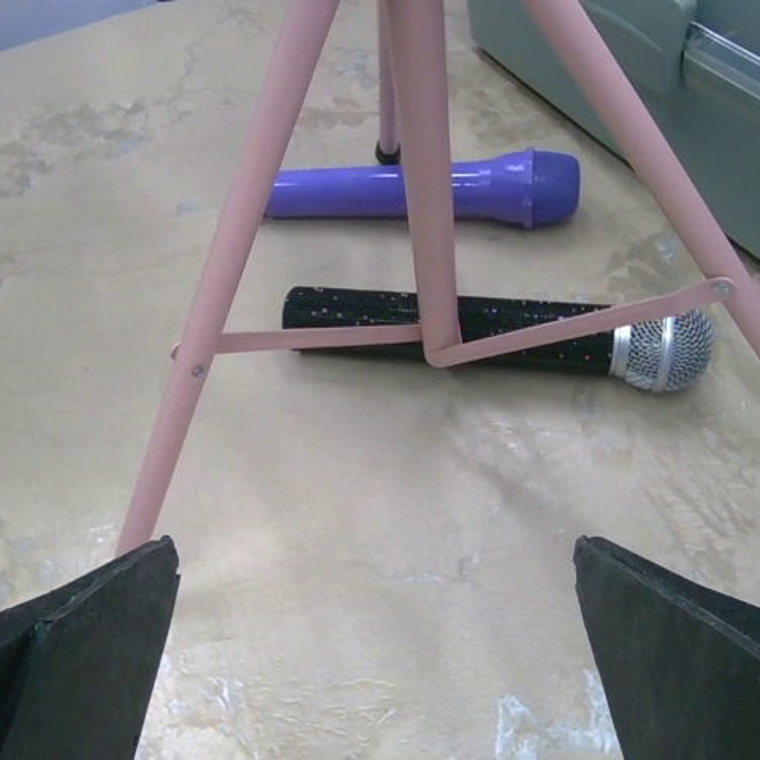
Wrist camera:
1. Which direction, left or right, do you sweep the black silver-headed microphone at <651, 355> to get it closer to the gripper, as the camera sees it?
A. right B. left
B
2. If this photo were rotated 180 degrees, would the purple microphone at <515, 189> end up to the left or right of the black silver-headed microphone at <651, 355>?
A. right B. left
A
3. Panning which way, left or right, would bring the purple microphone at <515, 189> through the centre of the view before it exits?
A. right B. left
A
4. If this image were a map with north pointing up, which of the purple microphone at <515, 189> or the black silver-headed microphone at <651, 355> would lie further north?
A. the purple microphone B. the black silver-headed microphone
A
